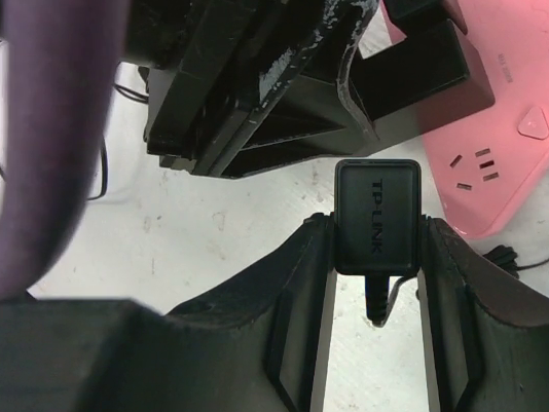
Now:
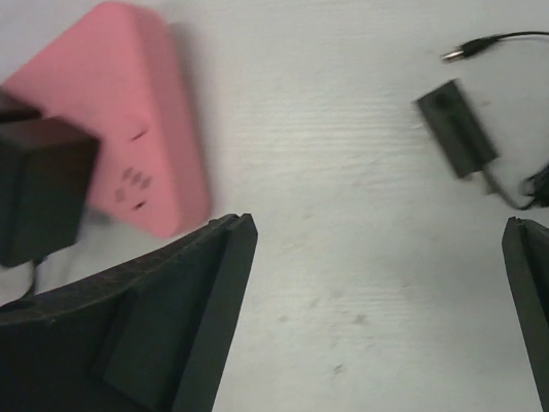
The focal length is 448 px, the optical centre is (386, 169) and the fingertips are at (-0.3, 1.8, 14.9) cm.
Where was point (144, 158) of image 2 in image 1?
[511, 157]
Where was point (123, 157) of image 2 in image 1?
[495, 138]
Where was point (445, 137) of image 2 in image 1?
out of view
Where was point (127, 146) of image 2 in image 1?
[510, 134]
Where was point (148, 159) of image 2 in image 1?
[514, 162]
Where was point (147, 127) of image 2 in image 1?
[545, 137]
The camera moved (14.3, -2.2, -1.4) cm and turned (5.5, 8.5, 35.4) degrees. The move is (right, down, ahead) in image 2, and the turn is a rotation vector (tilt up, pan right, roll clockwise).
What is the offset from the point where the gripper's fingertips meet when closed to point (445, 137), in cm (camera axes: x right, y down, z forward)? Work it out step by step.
Same point in image 1: out of view, so can't triangulate
Depth ≈ 23.6 cm
Right of the camera = (x - centre x) * depth / focal length = (445 - 386) * 23.6 / 448 = 3.1 cm
Down from the camera = (y - centre y) * depth / focal length = (137 - 169) * 23.6 / 448 = -1.7 cm
From the fingertips = (right, down, depth) - fingertips = (3.1, -1.7, 23.6) - (-0.3, 1.8, 14.9) = (3.4, -3.5, 8.7) cm
Between the fingers? no
